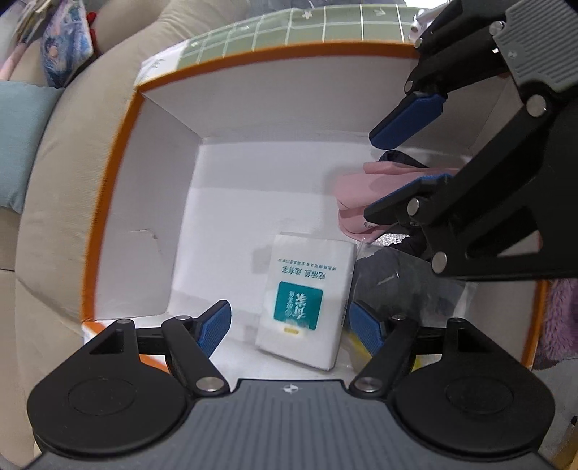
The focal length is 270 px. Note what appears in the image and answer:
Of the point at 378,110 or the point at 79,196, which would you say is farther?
the point at 79,196

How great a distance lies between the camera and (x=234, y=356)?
0.639 feet

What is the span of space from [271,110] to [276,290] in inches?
5.79

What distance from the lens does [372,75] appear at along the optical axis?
0.141 meters

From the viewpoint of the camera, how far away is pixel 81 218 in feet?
1.205

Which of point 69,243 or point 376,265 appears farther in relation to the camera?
point 69,243

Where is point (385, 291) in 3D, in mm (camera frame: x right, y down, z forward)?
(68, 37, 186)

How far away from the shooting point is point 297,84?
165 mm

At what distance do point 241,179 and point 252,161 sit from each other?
0.021 metres

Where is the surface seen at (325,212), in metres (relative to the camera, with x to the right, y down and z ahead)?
(0.029, -0.024, 0.227)

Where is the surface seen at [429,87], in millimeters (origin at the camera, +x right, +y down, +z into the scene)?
(61, -68, 94)

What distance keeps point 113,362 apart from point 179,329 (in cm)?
3.1

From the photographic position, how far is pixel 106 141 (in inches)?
14.80

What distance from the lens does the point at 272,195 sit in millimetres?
244

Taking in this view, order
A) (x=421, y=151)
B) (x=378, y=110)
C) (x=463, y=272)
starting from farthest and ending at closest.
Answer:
(x=421, y=151)
(x=378, y=110)
(x=463, y=272)

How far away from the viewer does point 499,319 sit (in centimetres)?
11.8

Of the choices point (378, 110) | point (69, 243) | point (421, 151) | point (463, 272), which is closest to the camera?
point (463, 272)

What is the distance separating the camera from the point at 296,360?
0.193m

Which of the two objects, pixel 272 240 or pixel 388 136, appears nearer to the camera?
pixel 388 136

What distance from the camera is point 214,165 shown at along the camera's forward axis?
269 mm

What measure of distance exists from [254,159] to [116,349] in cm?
21.6

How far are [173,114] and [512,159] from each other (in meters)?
0.266

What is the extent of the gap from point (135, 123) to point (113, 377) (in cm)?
21.3
